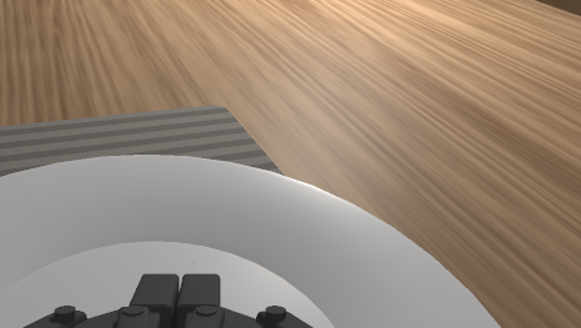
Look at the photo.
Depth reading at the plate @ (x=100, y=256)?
Roughly 202 millimeters from the viewpoint.
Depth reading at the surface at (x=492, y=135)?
Roughly 363 millimeters from the viewpoint.
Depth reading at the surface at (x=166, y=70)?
Roughly 379 millimeters from the viewpoint.
